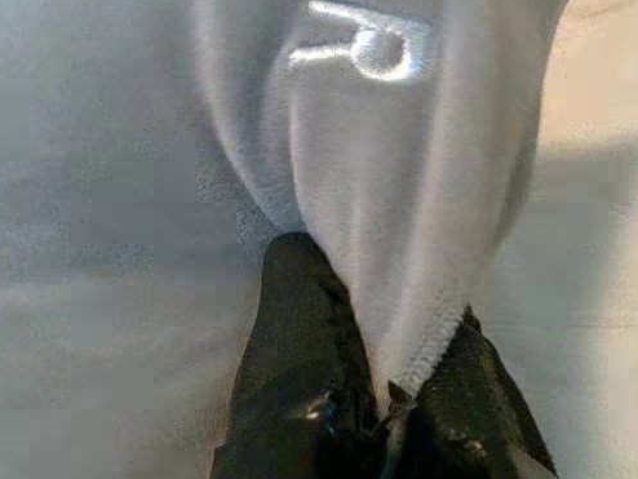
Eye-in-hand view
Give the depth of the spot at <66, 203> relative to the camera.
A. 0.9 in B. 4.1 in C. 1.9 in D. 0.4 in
B
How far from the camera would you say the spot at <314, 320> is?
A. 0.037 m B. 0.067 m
B
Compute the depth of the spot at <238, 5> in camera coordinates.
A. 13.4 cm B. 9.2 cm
B
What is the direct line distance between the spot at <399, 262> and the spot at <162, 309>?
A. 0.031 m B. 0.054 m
B
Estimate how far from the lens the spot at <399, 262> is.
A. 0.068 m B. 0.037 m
A
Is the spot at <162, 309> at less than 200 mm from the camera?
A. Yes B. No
A
